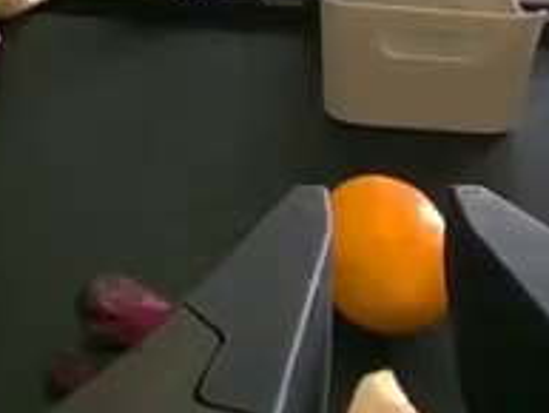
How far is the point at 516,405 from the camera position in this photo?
0.083m

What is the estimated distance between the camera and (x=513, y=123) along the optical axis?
1.831 feet

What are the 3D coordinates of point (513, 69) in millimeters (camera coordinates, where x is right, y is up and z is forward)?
(142, 81, 536)

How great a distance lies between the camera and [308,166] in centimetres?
52.9

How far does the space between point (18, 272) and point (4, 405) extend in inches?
3.54

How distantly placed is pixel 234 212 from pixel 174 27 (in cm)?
31.5

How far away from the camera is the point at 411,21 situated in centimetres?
52.6

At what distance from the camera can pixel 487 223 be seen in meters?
0.093

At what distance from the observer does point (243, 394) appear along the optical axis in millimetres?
64

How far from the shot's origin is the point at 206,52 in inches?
27.37

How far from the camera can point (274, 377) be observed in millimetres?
67

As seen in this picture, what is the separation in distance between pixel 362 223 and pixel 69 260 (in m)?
0.147

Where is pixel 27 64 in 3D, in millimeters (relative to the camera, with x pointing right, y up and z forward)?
(-177, 103, 666)

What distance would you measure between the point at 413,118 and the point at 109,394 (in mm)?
512

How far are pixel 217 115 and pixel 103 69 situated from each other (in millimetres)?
116

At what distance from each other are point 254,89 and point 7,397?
1.069ft

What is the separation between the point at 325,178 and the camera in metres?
0.514

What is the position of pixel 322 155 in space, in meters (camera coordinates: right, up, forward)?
(0.029, 0.031, 0.541)
